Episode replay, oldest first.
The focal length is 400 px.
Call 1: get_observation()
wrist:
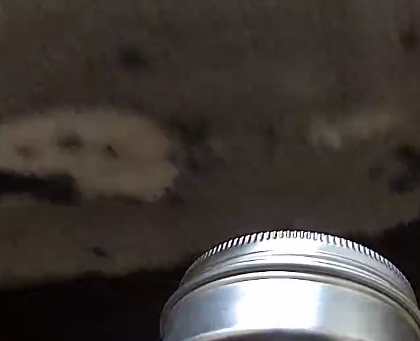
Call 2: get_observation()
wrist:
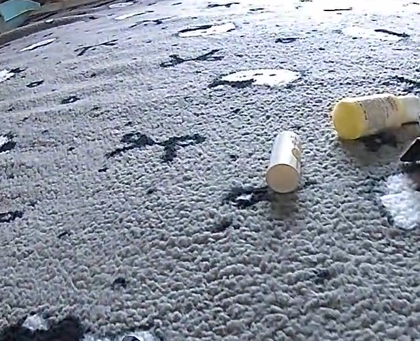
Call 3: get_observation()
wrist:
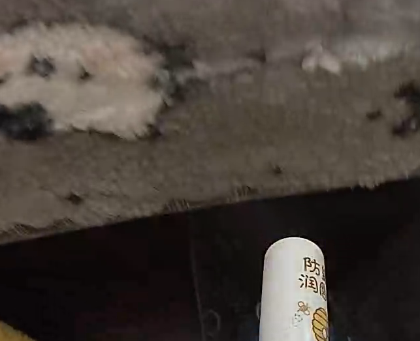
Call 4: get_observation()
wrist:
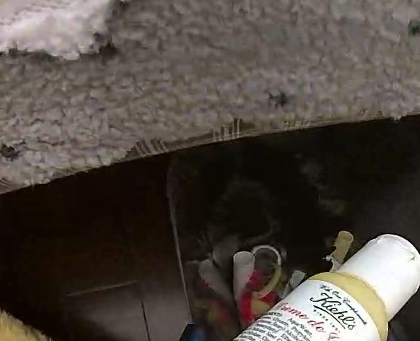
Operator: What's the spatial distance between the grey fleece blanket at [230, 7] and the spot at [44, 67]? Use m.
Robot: 0.054 m
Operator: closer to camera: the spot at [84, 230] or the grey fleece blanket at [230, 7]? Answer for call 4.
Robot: the grey fleece blanket at [230, 7]
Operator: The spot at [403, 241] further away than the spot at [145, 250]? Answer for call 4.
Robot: no
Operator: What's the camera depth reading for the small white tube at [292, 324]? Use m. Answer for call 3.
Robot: 0.097 m
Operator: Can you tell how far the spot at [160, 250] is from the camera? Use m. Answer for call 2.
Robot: 0.213 m
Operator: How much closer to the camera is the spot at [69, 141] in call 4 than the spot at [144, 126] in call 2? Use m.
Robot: 0.218 m
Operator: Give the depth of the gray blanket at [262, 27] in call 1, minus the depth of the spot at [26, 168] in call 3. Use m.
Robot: -0.047 m
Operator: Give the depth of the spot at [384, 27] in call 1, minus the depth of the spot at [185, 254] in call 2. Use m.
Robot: -0.080 m
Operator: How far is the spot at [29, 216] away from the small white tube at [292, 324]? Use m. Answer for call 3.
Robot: 0.157 m
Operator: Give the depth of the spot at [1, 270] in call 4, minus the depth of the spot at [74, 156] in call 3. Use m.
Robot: 0.246 m
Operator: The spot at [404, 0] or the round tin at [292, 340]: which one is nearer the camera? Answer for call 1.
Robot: the round tin at [292, 340]
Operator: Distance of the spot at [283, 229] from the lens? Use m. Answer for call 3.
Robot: 0.249 m
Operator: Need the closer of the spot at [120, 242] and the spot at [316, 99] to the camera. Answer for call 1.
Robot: the spot at [316, 99]
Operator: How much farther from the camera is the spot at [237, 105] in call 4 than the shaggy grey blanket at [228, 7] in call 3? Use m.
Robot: 0.022 m
